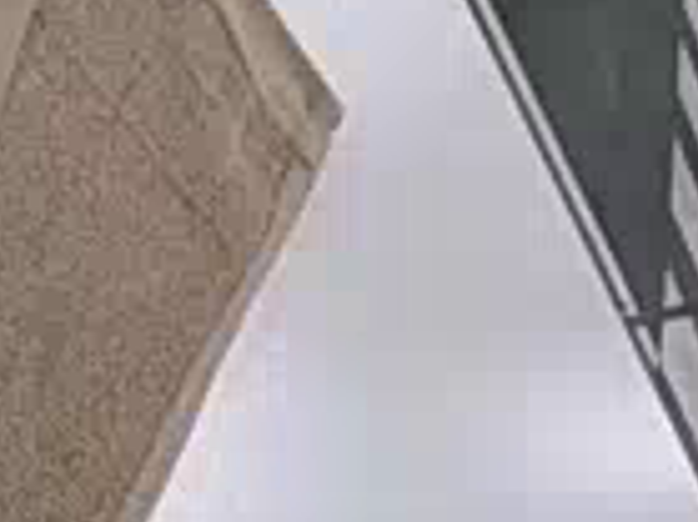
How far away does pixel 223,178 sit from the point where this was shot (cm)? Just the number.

29.8

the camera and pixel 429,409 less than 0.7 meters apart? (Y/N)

Y

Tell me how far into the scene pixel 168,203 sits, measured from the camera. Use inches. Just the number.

10.8

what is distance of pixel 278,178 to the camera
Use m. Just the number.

0.322

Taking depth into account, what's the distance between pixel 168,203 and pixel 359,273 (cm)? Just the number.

10.8

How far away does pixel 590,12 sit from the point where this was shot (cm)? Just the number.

414.3

